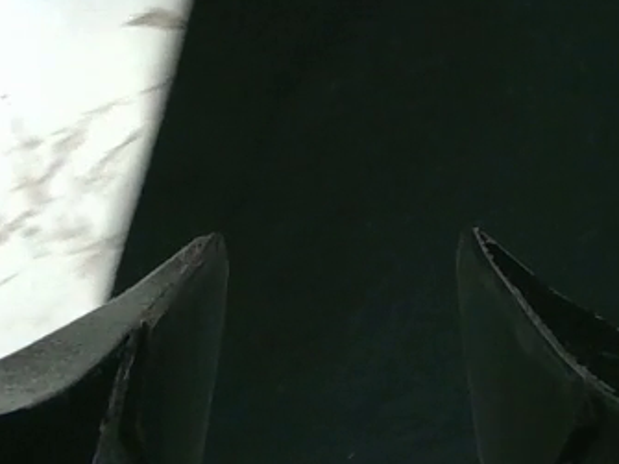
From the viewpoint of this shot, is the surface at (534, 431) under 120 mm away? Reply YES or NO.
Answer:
YES
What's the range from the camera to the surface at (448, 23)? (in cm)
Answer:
The camera is 21.1 cm from the surface at (448, 23).
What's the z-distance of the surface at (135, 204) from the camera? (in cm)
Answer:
22.7 cm or so.
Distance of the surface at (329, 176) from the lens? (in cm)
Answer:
Its depth is about 23.3 cm.
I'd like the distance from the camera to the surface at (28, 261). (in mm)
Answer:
That's 231 mm.
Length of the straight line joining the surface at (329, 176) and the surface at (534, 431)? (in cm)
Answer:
About 15.2 cm, straight-line.
